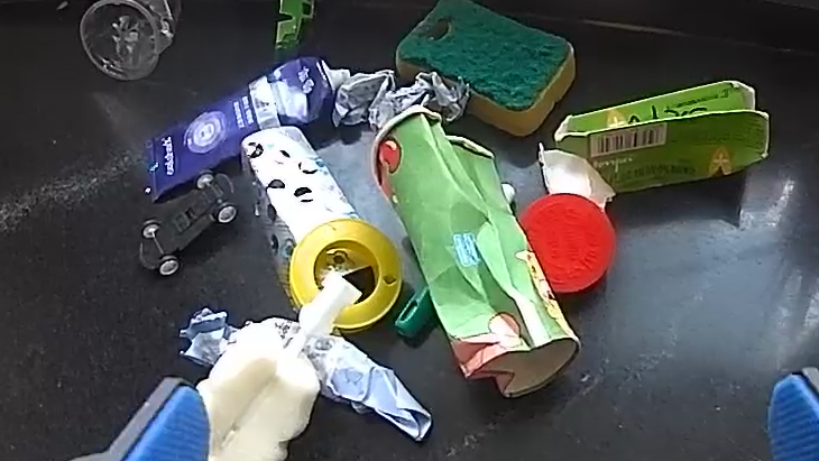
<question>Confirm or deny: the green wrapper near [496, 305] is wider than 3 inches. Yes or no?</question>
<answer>no</answer>
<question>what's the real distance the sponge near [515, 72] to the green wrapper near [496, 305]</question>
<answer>around 6.2 inches</answer>
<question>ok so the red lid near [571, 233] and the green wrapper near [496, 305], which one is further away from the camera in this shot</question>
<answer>the red lid</answer>
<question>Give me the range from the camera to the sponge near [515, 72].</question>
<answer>around 15.5 inches</answer>
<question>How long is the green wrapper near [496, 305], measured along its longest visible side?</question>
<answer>around 5.5 inches</answer>
